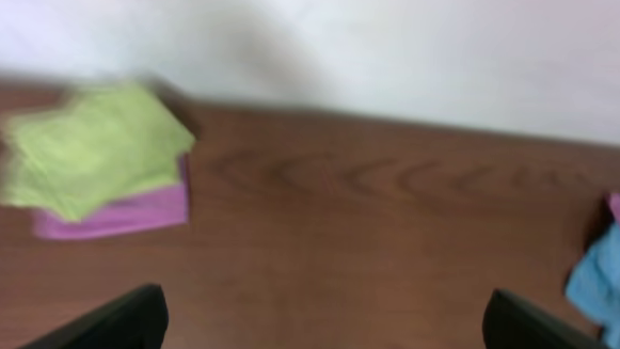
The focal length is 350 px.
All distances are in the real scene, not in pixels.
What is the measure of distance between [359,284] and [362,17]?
35.6 centimetres

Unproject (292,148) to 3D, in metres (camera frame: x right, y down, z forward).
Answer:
(-0.026, -0.039, 0.536)

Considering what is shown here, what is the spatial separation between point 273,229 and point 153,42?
294 millimetres

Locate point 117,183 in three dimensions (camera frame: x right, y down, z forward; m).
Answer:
(-0.210, 0.009, 0.385)

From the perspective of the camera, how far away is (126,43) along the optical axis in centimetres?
45.9

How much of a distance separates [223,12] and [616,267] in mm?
756

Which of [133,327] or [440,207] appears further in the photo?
[440,207]

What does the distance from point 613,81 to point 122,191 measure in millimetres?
760

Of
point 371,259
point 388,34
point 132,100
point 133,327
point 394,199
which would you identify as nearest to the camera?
point 133,327

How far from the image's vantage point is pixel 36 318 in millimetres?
384

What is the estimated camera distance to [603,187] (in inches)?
26.77

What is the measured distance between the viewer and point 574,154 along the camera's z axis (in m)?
0.694

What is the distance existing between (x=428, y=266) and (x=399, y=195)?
0.117 meters

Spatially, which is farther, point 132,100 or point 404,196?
point 404,196

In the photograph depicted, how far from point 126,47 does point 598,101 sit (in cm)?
78.3

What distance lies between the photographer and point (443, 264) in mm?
526

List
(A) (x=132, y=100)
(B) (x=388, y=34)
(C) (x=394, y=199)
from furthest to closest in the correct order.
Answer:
(C) (x=394, y=199) > (B) (x=388, y=34) > (A) (x=132, y=100)

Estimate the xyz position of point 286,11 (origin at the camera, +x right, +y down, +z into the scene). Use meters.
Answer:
(-0.028, -0.199, 0.427)

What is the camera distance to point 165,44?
18.23 inches

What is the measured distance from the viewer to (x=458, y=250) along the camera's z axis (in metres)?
0.541

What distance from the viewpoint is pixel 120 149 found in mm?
397

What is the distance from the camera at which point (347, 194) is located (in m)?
0.529
